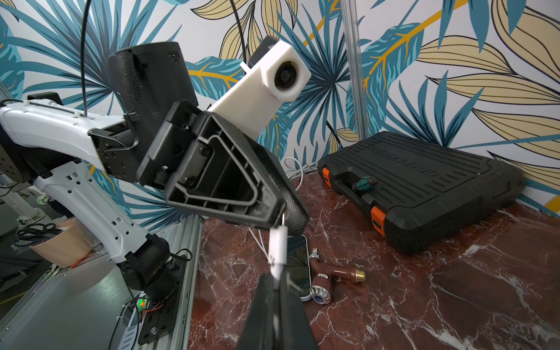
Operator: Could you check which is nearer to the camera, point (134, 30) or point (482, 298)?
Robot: Point (482, 298).
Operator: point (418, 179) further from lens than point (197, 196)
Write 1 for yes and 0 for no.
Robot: 1
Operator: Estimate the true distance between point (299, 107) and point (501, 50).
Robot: 0.491m or so.
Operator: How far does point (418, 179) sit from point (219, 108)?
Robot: Close to 0.463m.
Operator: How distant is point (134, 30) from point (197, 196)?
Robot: 0.646m or so.
